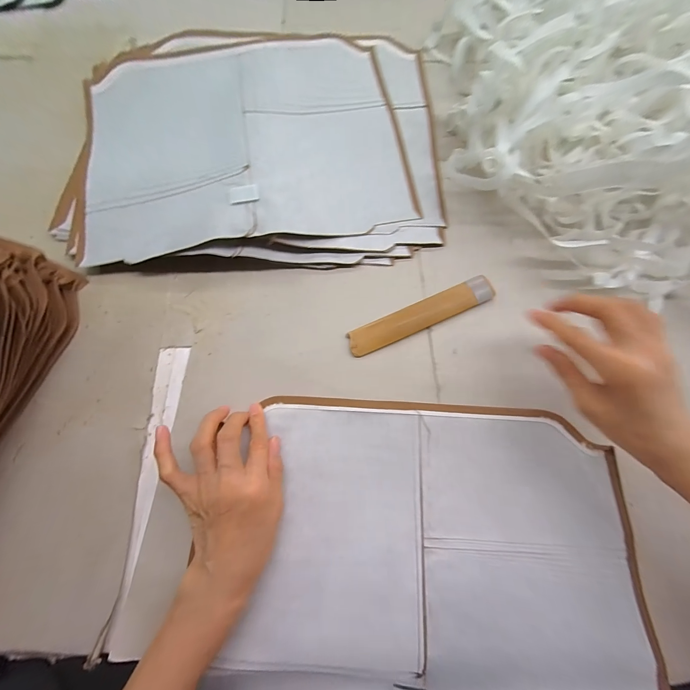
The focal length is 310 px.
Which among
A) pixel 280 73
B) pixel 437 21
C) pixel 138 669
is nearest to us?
pixel 138 669

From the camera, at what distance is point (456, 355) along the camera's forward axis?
33.5 cm

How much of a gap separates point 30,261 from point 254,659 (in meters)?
0.446

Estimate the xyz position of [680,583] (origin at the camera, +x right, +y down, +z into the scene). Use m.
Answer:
(0.301, 0.214, 0.275)

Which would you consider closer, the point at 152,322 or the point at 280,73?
the point at 152,322

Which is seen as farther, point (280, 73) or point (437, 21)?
point (437, 21)

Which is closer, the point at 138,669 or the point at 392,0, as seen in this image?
the point at 138,669

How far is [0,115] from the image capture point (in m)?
0.410

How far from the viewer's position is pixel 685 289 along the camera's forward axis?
1.100ft

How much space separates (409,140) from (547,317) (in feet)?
0.946

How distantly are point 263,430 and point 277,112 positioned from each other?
1.285ft

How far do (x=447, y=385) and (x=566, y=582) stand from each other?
196 millimetres

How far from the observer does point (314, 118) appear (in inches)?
15.63

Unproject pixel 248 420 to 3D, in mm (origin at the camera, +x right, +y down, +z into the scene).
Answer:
(-95, 74, 303)

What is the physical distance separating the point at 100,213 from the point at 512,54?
0.488 meters

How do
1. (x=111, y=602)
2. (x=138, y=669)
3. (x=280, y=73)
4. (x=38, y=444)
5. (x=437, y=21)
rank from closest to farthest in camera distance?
(x=138, y=669) → (x=111, y=602) → (x=38, y=444) → (x=280, y=73) → (x=437, y=21)

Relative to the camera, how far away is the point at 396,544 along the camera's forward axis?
0.281 metres

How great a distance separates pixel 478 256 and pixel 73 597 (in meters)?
0.516

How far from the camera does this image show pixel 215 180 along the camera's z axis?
357mm

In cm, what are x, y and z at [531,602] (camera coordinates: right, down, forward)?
(16.4, 22.6, 27.0)

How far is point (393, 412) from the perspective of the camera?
0.316 m

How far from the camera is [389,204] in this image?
37.7 cm

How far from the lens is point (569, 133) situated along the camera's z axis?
0.356m
